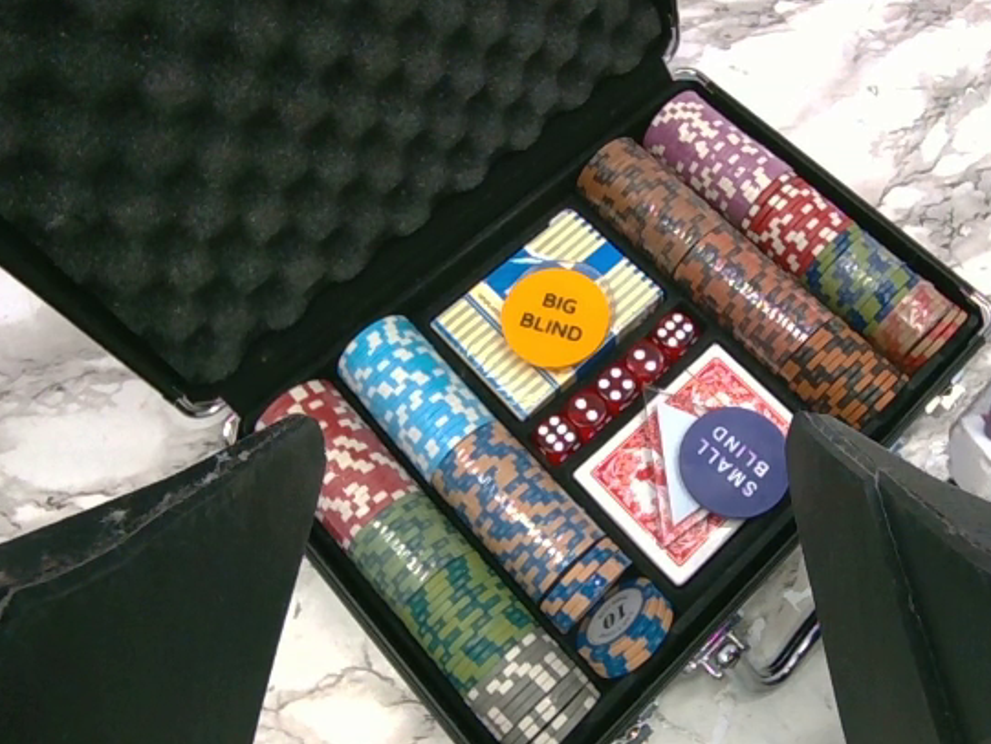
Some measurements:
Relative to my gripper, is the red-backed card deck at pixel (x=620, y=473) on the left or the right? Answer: Right.
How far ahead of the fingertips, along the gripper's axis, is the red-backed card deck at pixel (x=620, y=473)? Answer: 92 mm.
